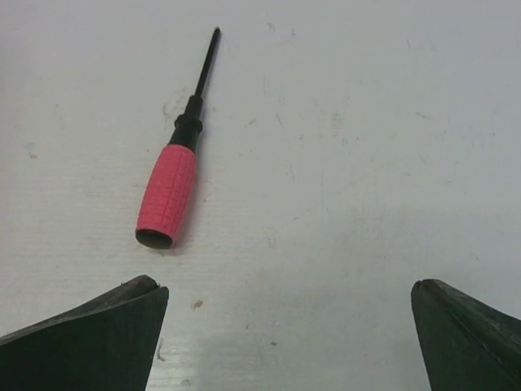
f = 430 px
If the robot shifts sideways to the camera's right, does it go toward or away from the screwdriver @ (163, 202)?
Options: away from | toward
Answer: away from
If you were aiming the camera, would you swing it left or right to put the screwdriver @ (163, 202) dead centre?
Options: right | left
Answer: left
